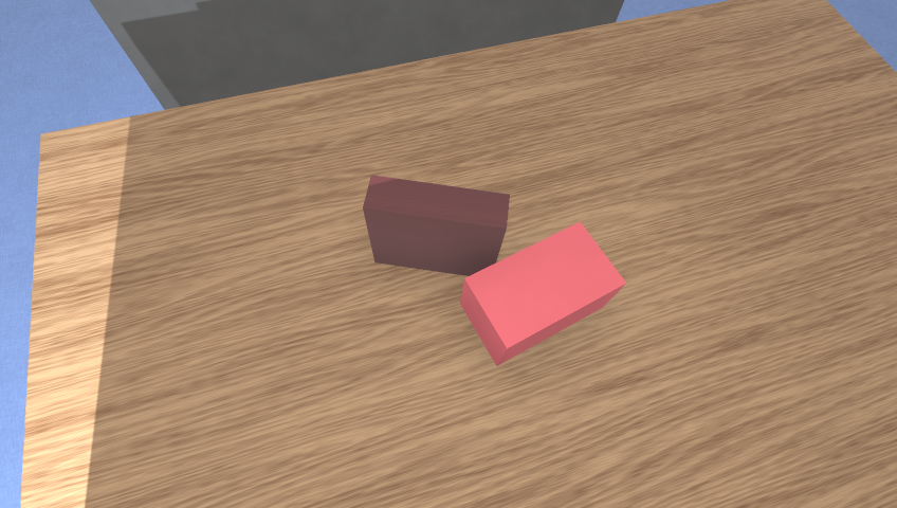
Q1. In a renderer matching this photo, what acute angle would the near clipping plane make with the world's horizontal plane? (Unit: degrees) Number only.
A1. 26

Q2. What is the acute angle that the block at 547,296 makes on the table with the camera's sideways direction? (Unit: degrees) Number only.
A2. 29

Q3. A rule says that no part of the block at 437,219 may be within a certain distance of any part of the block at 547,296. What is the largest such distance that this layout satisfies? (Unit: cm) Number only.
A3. 0.6

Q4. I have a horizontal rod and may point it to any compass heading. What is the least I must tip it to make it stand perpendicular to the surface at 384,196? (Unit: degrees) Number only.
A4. 90

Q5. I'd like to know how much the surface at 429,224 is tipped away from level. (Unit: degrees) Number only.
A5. 90

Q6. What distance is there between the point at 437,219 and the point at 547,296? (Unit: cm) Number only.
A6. 8.8

